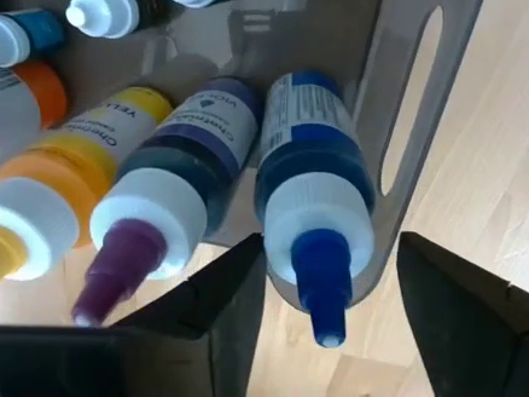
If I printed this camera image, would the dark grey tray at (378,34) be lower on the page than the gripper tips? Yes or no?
No.
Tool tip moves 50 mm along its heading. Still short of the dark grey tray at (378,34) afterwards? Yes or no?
Yes
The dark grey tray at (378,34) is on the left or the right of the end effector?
To center on the dark grey tray at (378,34), the arm must translate right.
